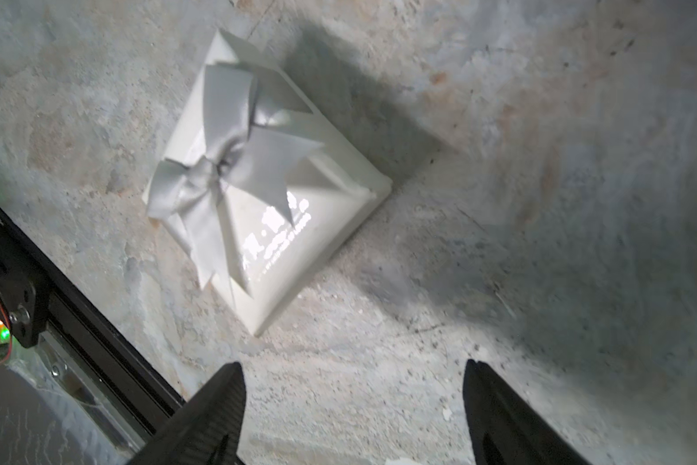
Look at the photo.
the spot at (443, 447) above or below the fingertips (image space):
below
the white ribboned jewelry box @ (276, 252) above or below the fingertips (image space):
above
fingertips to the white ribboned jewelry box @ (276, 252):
0.045 m
